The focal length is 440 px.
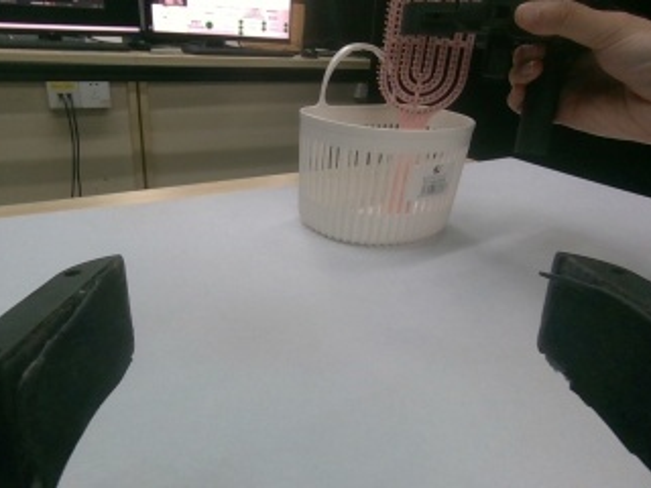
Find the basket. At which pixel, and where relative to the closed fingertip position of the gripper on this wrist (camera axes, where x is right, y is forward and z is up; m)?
[383,173], offset (0.043, 0.233, 0.062)

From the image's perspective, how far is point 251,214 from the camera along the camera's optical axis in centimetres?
41.9

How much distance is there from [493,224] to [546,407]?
0.813 feet

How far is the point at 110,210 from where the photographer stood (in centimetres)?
39.4

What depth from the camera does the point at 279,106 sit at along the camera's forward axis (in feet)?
5.316

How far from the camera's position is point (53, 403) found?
6.0 cm

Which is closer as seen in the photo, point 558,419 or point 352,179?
point 558,419

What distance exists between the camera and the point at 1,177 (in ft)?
3.962

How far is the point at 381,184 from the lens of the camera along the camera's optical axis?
1.152 ft

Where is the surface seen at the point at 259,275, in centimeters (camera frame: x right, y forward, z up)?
(-4.9, 31.9, -2.3)

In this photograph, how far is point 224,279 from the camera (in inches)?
12.22

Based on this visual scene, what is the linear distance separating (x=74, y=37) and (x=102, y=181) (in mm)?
564

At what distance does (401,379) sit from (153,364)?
0.432ft

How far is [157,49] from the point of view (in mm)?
1502

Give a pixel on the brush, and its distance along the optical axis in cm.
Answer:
[428, 62], 35.9 cm

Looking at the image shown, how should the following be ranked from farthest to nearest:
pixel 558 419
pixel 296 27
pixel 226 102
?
pixel 296 27, pixel 226 102, pixel 558 419

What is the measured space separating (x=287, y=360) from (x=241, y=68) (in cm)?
142.3

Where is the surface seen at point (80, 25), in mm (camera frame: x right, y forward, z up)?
(-859, 1476, 768)

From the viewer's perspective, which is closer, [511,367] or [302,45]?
[511,367]
